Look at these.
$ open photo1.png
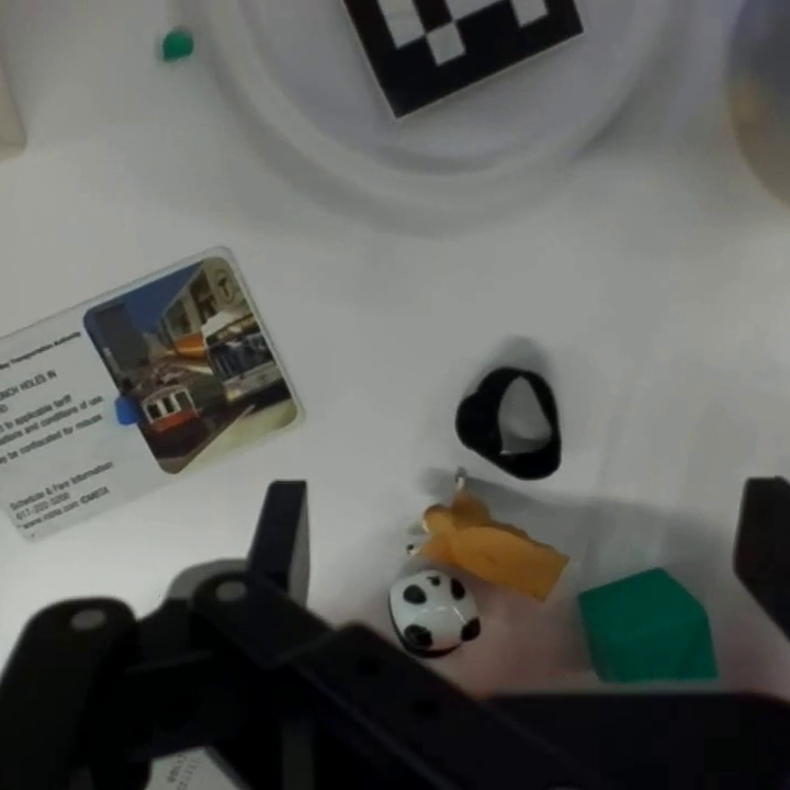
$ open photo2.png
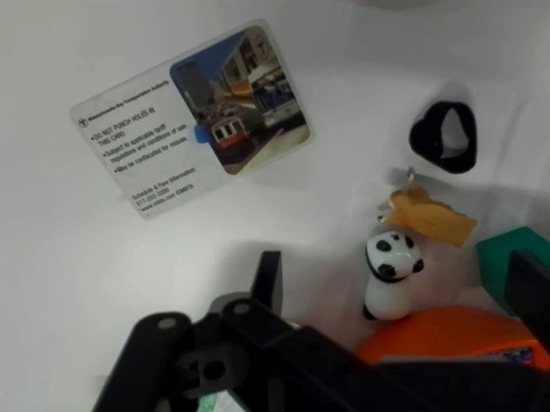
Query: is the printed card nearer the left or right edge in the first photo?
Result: left
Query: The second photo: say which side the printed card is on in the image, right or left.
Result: left
